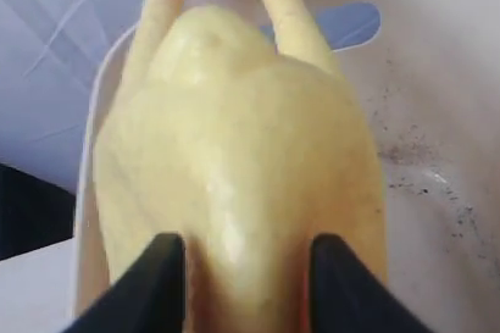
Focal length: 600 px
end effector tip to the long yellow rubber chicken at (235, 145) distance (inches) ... 1.1
